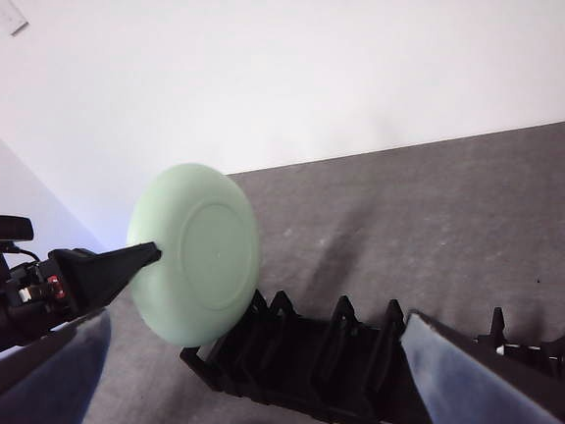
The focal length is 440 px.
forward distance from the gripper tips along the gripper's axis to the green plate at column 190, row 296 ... 250mm
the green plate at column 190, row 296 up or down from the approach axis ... down
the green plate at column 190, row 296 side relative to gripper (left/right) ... left
